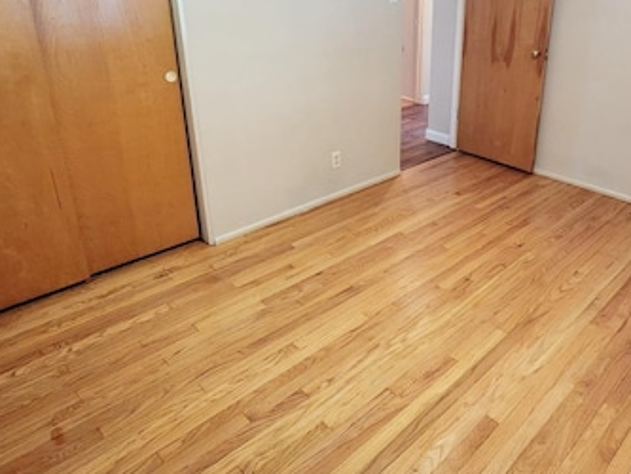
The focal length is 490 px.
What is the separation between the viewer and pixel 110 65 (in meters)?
2.26

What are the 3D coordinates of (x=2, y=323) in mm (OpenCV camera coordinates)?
(-1248, 317, 2418)

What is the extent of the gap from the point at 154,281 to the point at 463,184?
6.67 ft

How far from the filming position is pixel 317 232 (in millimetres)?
2896

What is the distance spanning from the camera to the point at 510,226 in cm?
277

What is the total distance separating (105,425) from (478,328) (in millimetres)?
1375

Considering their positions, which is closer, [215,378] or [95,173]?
[215,378]

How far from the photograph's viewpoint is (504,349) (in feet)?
6.35

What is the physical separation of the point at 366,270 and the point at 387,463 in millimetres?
1044

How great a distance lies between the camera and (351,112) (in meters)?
3.08

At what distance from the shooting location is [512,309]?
7.00 ft

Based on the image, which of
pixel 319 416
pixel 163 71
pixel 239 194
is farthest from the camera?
pixel 239 194

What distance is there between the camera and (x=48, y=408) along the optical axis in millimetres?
1972

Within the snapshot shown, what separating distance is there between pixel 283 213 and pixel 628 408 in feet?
6.71

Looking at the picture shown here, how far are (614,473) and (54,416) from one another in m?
1.81

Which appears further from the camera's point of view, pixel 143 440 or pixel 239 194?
pixel 239 194

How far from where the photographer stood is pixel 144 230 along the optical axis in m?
2.69

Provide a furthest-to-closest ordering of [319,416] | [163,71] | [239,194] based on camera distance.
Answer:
[239,194], [163,71], [319,416]

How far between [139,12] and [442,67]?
2.48 meters

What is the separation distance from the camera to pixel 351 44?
2853 millimetres

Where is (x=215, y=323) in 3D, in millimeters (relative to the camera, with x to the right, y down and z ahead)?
(-390, 339, 2277)

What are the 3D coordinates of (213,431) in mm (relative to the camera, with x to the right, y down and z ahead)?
(-298, 605, 1805)
